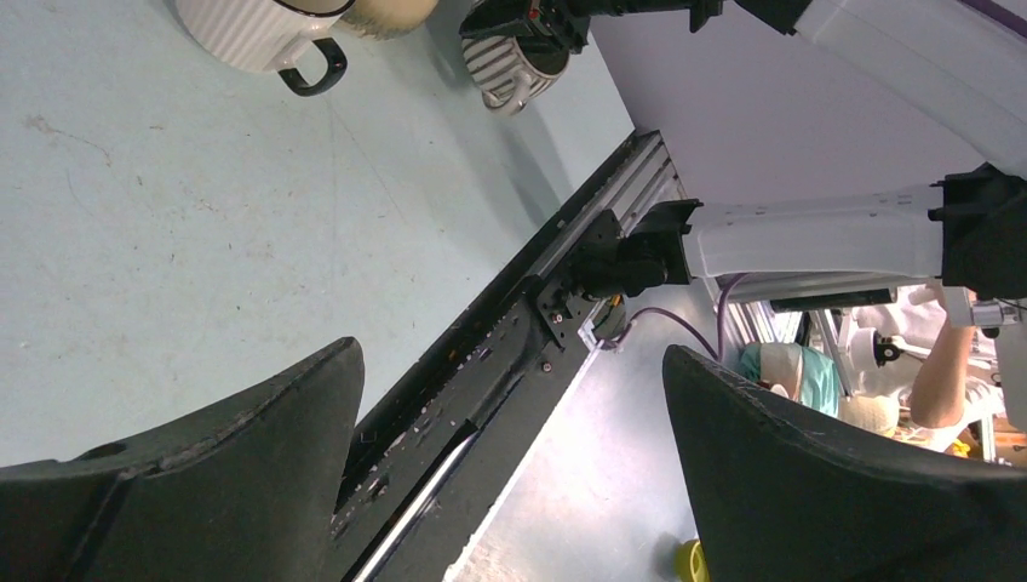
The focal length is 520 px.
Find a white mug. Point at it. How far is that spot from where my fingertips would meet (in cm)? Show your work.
Where the fingertips would meet: pixel (511, 355), depth ≈ 14.9 cm
White mug: pixel (515, 73), depth ≈ 47.6 cm
Forward = object depth - fingertip depth = 47.6 - 14.9 = 32.7 cm
Right of the fingertips ≈ 0.1 cm
Down from the fingertips ≈ -21.9 cm
Distance = √(forward² + right² + down²) = √(32.7² + 0.1² + (-21.9)²) = 39.4 cm
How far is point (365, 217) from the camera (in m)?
0.429
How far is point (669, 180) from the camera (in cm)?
80.2
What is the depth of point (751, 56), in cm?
67.1
